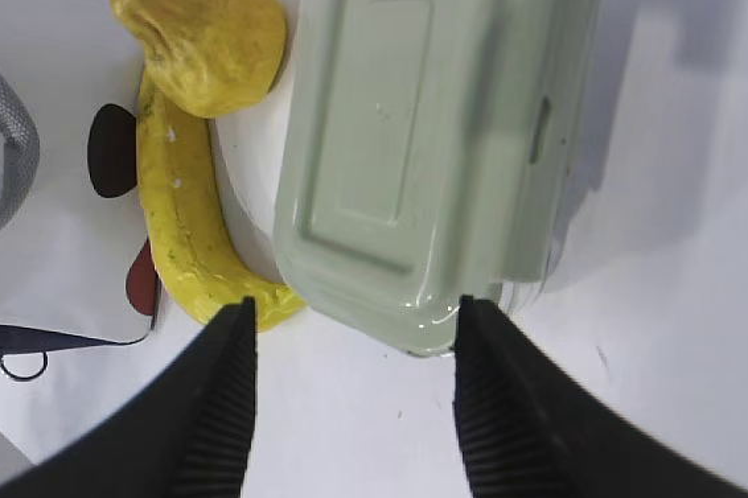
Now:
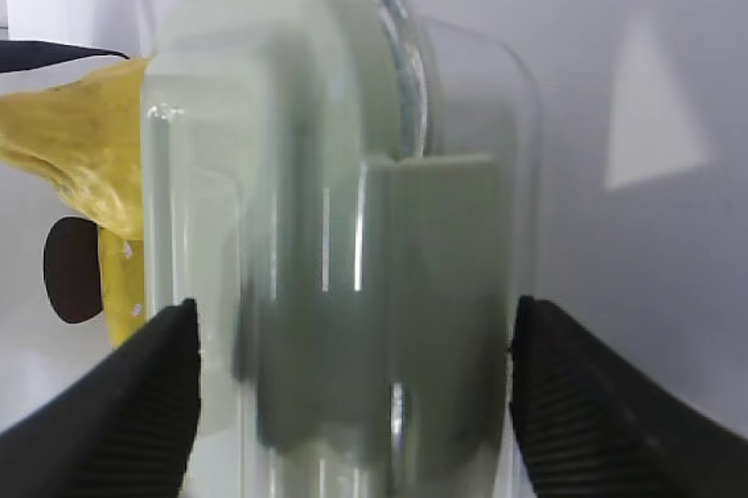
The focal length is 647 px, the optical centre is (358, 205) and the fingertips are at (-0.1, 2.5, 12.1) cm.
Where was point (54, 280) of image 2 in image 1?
[94, 158]
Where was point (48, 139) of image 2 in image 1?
[167, 10]
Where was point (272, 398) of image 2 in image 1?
[472, 98]
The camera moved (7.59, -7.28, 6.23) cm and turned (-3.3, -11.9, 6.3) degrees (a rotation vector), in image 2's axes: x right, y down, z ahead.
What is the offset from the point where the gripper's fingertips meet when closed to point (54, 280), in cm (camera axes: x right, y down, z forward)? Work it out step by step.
Match in image 1: (94, 158)
Lens distortion: small
With the camera's turn undone = (94, 158) rotated by (3.3, 11.9, -6.3) degrees = (234, 145)
Disparity in x = 234 - 54 = 180 px
Pixels from centre = 234 - 358 = -124 px
Depth = (focal length × move right - pixels from centre × move ahead) / disparity = (647 × 7.59 - (-124) × 6.23) / 180 = (4910.73 - (-772.52)) / 180 = 5683.25 / 180 = 31.6 cm
Right of the camera ≈ -14.7 cm
Down from the camera ≈ 3.6 cm
Offset = (right, down, depth) - fingertips = (-14.7, 3.6, 31.6) - (-0.1, 2.5, 12.1) = (-14.6, 1.1, 19.5) cm
Between the fingers? no
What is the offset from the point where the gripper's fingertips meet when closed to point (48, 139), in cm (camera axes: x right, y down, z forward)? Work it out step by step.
Match in image 1: (167, 10)
Lens distortion: small
With the camera's turn undone = (167, 10) rotated by (3.3, 11.9, -6.3) degrees = (283, -8)
Disparity in x = 283 - 48 = 235 px
Pixels from centre = 283 - 358 = -75 px
Depth = (focal length × move right - pixels from centre × move ahead) / disparity = (647 × 7.59 - (-75) × 6.23) / 235 = (4910.73 - (-467.25)) / 235 = 5377.98 / 235 = 22.9 cm
Right of the camera = (x - centre x) × depth / focal length = (48 - 358) × 22.9 / 647 = -11.0 cm
Down from the camera = (y - centre y) × depth / focal length = (139 - 205) × 22.9 / 647 = -2.3 cm
Offset = (right, down, depth) - fingertips = (-11.0, -2.3, 22.9) - (-0.1, 2.5, 12.1) = (-10.9, -4.8, 10.8) cm
Between the fingers? no
